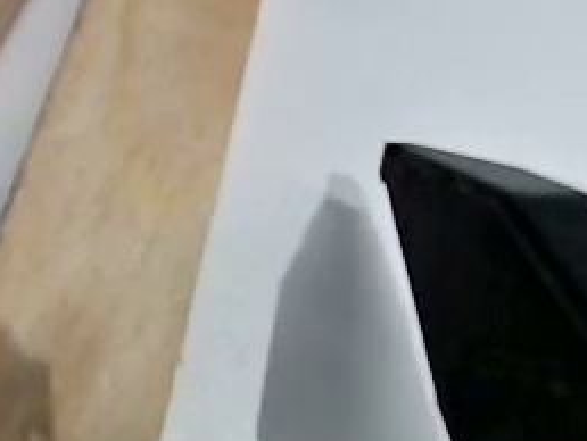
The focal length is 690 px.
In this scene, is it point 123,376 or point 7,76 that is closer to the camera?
point 123,376

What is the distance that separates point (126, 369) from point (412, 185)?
0.043 meters

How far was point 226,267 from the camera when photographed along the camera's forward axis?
10.7 centimetres

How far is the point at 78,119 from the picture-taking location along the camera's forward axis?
0.091 m

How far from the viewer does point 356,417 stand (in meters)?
0.103

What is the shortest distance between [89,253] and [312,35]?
0.057 metres

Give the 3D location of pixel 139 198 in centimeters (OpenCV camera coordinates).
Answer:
(-2.0, -0.3, 9.1)

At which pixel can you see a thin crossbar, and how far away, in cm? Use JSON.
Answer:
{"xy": [142, 198], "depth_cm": 9.1}

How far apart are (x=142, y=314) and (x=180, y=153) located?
0.075 feet

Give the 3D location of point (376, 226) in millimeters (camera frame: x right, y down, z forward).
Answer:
(12, 1, 113)

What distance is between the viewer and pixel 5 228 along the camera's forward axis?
0.085 metres

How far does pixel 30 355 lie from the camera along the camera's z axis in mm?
81

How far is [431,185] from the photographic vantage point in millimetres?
90

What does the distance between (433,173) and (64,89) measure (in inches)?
1.97

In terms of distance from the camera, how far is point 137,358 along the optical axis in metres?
0.085

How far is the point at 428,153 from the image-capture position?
96mm
